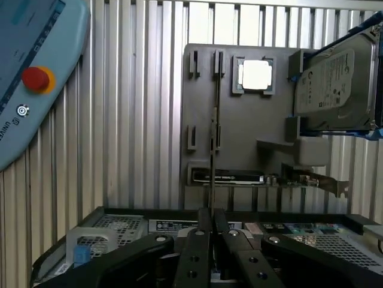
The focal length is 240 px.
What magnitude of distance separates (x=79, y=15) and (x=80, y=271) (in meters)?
0.345

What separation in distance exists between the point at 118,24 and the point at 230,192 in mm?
313

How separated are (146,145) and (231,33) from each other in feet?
0.719

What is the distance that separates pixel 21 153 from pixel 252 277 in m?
0.402

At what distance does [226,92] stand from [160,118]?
4.34 inches

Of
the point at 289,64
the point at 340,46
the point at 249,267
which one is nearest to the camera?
the point at 249,267

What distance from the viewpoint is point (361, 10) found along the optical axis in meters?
0.371

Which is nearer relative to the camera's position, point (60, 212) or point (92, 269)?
point (92, 269)

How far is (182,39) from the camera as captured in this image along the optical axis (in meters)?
0.362

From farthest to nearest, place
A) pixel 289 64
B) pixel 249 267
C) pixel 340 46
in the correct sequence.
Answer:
pixel 289 64 > pixel 340 46 > pixel 249 267

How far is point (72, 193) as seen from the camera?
364 mm

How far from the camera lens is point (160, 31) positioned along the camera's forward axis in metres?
0.361

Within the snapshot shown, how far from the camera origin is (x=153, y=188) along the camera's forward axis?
369mm

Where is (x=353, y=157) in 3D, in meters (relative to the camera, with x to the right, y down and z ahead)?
(0.267, 0.018, 0.382)

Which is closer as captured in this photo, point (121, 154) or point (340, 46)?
point (340, 46)

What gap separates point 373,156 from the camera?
383 mm

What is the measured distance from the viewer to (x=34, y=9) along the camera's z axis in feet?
1.036

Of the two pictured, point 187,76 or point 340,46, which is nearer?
point 340,46

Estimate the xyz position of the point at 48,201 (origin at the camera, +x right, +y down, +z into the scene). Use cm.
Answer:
(-22.2, 8.5, 36.3)

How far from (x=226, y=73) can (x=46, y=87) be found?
0.843ft

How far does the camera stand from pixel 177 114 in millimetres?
366

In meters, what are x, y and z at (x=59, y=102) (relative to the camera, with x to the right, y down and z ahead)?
(-0.202, -0.068, 0.359)

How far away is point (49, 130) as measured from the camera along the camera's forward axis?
360 mm
